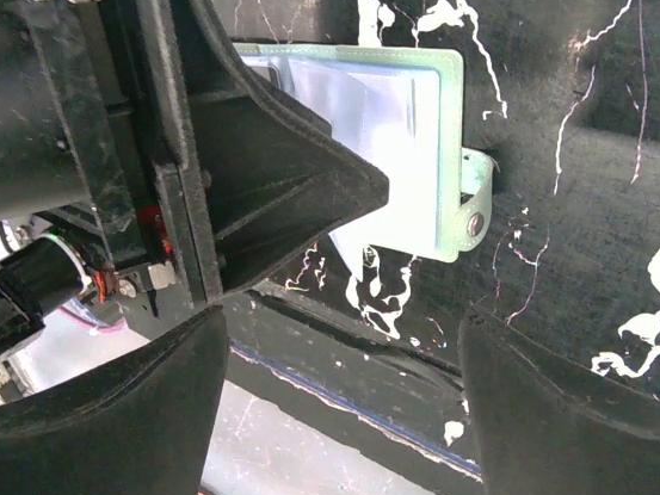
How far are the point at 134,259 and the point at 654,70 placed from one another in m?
0.180

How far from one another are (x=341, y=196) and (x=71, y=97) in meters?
0.092

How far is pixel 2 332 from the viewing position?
0.403 meters

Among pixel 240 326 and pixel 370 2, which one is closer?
pixel 370 2

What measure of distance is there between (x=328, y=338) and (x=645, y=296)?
205 millimetres

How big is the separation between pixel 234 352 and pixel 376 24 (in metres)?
0.303

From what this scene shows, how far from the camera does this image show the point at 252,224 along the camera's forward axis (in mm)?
169

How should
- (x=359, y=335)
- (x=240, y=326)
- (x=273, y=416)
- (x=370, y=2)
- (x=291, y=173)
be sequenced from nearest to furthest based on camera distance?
1. (x=291, y=173)
2. (x=370, y=2)
3. (x=359, y=335)
4. (x=240, y=326)
5. (x=273, y=416)

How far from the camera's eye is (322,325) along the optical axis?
1.180ft

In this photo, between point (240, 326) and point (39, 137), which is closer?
point (39, 137)

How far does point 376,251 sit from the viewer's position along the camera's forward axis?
0.289 metres

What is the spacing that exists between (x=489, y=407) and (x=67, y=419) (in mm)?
86

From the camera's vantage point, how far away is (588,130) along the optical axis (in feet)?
0.635

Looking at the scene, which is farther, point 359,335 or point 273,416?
point 273,416

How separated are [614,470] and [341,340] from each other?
11.87 inches

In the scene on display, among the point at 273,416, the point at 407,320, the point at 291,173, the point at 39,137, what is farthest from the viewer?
the point at 273,416

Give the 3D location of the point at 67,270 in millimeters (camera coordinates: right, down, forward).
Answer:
(-233, 20, 465)

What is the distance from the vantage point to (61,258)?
46.4 cm

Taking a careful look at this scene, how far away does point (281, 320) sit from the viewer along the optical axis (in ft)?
1.261

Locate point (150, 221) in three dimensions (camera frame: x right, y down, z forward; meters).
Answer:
(-0.052, -0.008, 0.152)

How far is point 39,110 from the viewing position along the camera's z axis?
0.130 meters

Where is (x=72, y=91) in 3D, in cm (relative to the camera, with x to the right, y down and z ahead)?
(-5.8, -3.5, 11.9)

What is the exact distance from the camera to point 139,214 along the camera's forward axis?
14.8 cm
